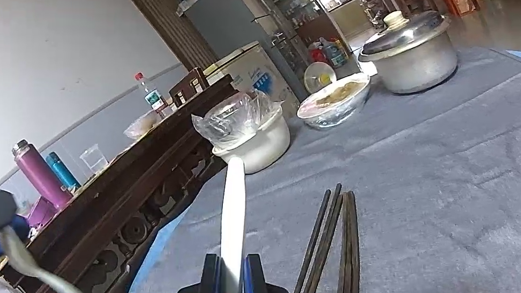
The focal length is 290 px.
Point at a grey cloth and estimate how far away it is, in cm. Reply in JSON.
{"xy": [474, 178], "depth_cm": 21.8}
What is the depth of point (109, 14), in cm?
205.2
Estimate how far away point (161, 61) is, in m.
2.381
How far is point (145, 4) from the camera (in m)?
2.452
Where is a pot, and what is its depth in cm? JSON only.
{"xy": [413, 56], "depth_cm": 38.5}
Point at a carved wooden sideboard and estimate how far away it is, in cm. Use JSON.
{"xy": [95, 244], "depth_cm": 52.7}
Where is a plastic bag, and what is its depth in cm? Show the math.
Position in the image: (232, 122)
Edge pixels: (203, 136), (272, 102)
Size in the image = sqrt((272 - 203)^2 + (136 - 102)^2) = 77 px
True size: about 16.5 cm
Distance from the camera = focal length * true size / size in the image = 290 * 16.5 / 77 = 62.1 cm
